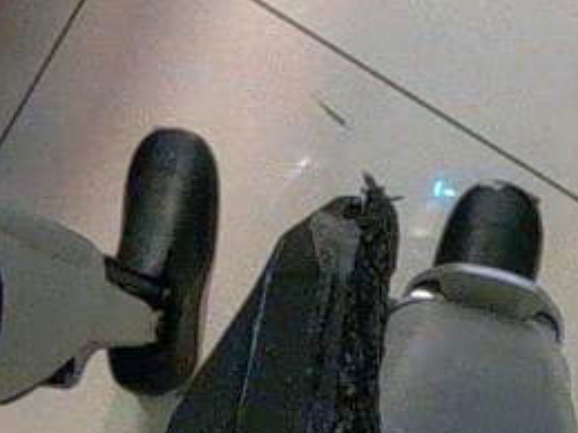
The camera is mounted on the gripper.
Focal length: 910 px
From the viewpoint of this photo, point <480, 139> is 641 millimeters away.
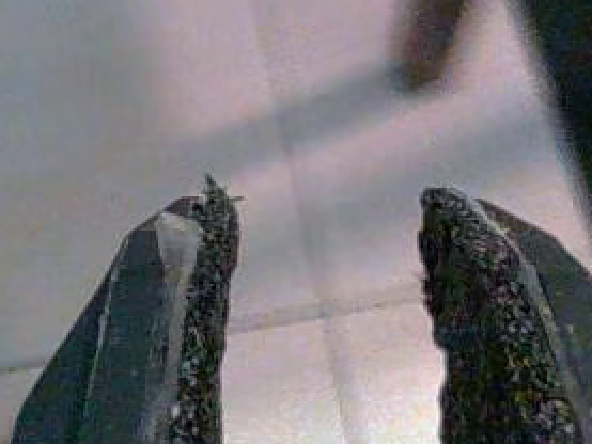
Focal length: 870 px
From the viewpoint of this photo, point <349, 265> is 702 millimeters away.
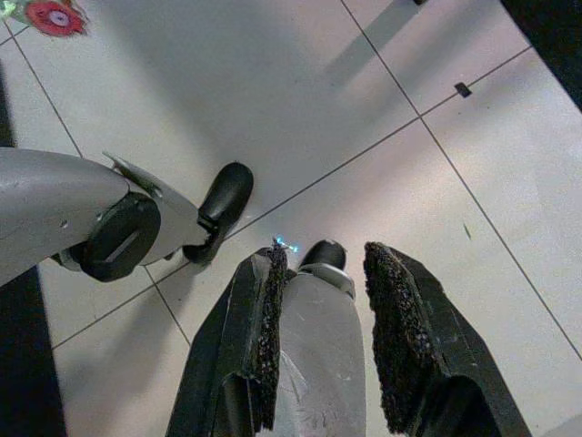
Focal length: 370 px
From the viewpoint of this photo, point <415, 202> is 654 millimeters away.
